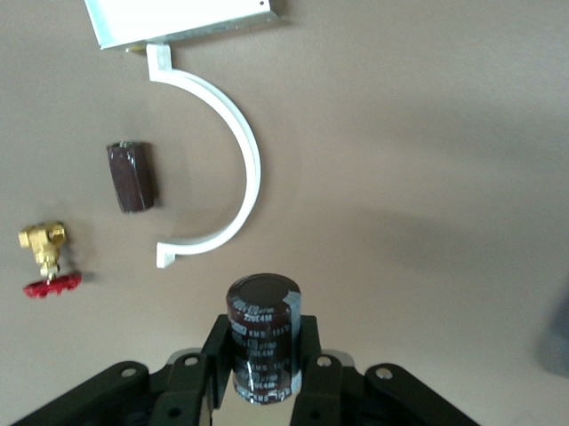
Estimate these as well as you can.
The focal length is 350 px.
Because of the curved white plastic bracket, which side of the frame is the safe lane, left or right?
Right.

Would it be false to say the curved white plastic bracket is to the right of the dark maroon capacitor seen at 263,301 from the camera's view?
Yes.

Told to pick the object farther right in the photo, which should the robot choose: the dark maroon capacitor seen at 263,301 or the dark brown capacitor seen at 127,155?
The dark maroon capacitor.

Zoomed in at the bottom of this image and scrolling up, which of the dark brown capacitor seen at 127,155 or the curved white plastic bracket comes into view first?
The dark brown capacitor.

